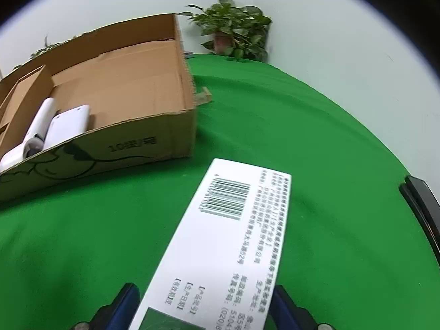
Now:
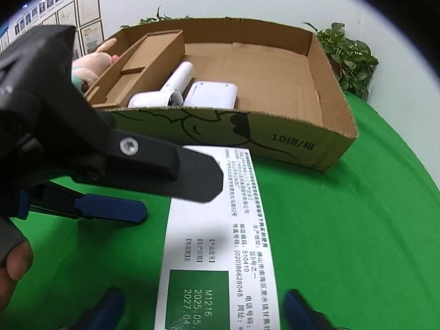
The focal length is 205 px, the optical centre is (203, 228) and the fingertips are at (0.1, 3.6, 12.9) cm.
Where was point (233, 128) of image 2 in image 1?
[73, 157]
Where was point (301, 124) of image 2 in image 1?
[126, 125]
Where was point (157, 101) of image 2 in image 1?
[16, 157]
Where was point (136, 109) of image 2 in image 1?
[0, 174]
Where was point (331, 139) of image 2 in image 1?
[165, 124]
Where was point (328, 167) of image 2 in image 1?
[189, 150]
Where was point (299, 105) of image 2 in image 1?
[156, 96]
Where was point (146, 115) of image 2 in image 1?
[9, 176]
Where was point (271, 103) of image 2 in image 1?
[125, 108]
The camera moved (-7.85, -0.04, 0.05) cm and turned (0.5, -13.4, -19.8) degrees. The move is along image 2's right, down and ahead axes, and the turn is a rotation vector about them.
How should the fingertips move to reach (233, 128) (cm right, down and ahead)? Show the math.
In image 1: (73, 157)
Lens distortion: too large to triangulate
Depth by eye ≈ 16.9 cm
Right of the camera ≈ 2.7 cm
Down from the camera ≈ -9.1 cm
Offset = (right, down, depth) − fingertips = (2.7, -9.1, 16.9) − (0.1, 3.6, 12.9) = (2.6, -12.7, 4.0) cm
Between the fingers? no
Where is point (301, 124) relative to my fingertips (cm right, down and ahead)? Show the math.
In image 1: (126, 125)
Lens distortion: too large to triangulate
Depth by eye ≈ 13.9 cm
Right of the camera ≈ 8.0 cm
Down from the camera ≈ -8.5 cm
Offset = (right, down, depth) − fingertips = (8.0, -8.5, 13.9) − (0.1, 3.6, 12.9) = (7.9, -12.1, 1.0) cm
Between the fingers? no
